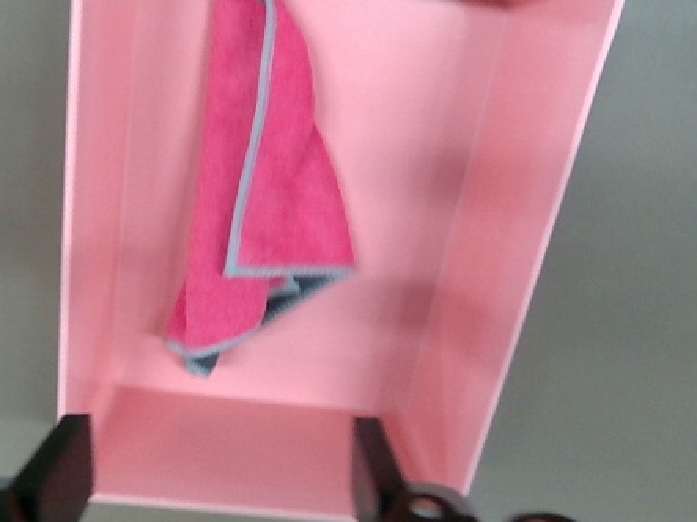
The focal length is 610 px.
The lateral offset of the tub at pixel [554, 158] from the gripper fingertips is 6 inches right.
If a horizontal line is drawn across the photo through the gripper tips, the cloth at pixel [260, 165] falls above it.
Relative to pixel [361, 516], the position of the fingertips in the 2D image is higher.
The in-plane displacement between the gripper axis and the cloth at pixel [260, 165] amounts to 0 inches right and 3 inches up.
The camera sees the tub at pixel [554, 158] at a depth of 12 inches.
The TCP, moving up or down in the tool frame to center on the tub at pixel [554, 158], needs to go 3 inches up.
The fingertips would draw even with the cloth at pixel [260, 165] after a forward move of 8 inches.
